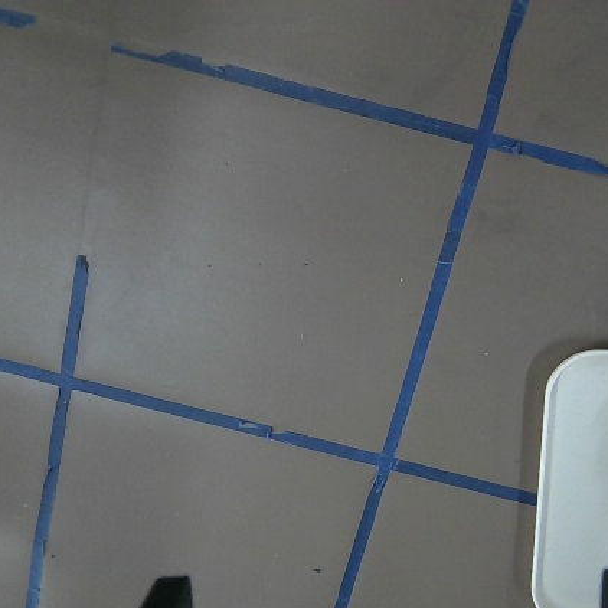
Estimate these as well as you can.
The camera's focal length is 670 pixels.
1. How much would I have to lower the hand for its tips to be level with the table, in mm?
Approx. 321mm
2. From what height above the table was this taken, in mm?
Approx. 463mm
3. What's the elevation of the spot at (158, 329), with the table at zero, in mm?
Approx. 0mm
